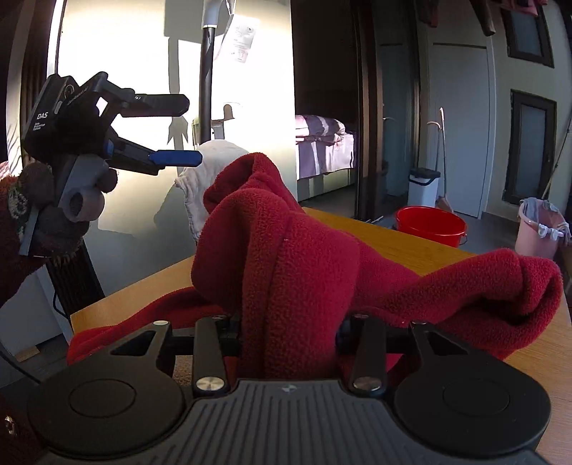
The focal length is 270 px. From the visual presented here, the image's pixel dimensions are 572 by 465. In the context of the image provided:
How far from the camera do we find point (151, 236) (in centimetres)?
66.9

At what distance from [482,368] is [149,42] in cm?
80.1

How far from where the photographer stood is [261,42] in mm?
693

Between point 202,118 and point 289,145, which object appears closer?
point 202,118

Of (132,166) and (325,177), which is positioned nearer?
(132,166)

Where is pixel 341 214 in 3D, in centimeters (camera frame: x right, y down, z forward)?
(38.9, -22.6, 201.8)

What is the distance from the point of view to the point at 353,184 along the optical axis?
9.080ft

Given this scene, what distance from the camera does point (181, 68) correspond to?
0.56 m

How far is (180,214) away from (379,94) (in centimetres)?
143.9

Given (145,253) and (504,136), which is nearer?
(145,253)

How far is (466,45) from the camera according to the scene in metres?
1.43

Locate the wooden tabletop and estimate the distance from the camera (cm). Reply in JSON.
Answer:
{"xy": [410, 243], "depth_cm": 45.2}

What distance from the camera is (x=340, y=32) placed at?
57.14 inches

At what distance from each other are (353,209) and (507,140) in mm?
1552

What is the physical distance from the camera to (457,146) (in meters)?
1.92

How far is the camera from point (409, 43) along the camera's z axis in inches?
68.79

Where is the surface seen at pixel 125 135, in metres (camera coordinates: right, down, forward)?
(-0.406, -0.268, 0.532)

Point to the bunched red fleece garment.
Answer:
[286, 250]

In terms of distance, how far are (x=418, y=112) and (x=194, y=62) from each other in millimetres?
2105
